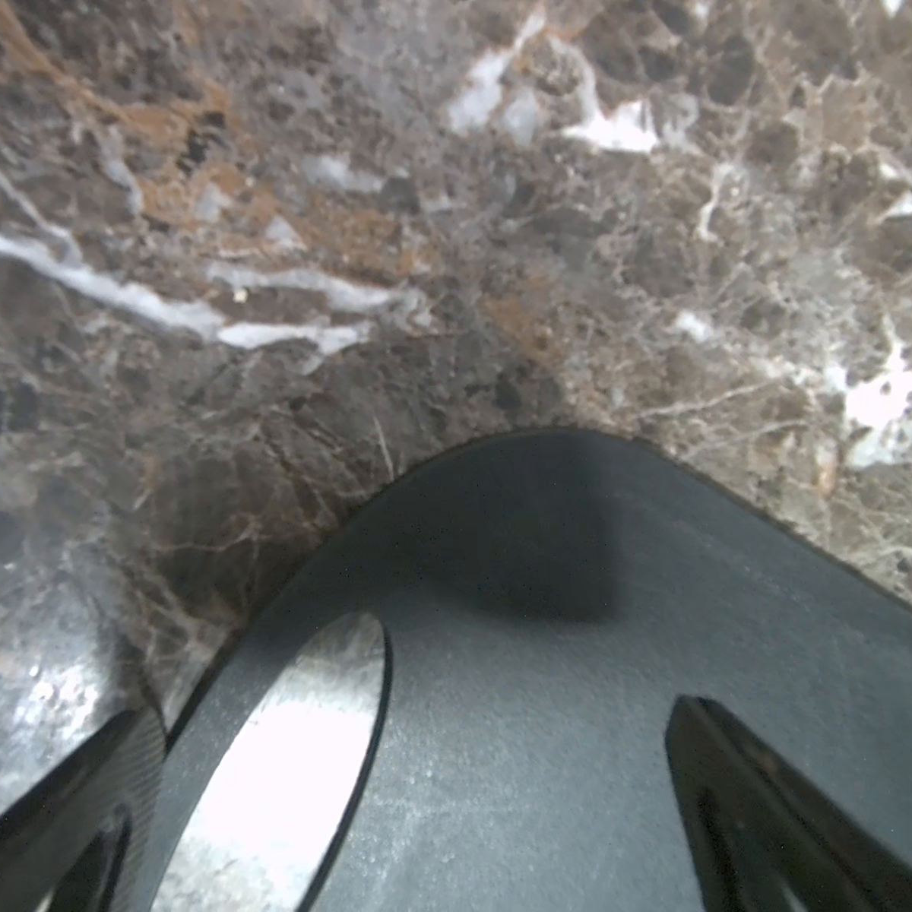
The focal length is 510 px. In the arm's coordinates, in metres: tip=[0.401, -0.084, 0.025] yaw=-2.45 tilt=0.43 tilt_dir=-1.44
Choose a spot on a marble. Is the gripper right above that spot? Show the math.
Marble: pixel (120, 270)
Going straight down, the gripper lands at: (401, 713)
Gap right in the image: about -0.046 m
Gap up in the image: about 0.079 m
Image right, in the arm's axes = (cos(yaw), sin(yaw)) = (cos(-2.45), sin(-2.45)) = (-0.770, -0.638)
Image up, in the arm's axes = (-sin(yaw), cos(yaw)) = (0.638, -0.770)
Move = gap right * image right + gap up * image up = -0.046 * (-0.770, -0.638) + 0.079 * (0.638, -0.770) = (0.086, -0.031) m
New position = tip + move = (0.401, -0.084) + (0.086, -0.031) = (0.487, -0.115) m
Distance to move = sqrt(0.086^2 + (-0.031)^2) = 0.091 m
Lined up (within 0.02 m)? 0.091 >= 0.02, so no
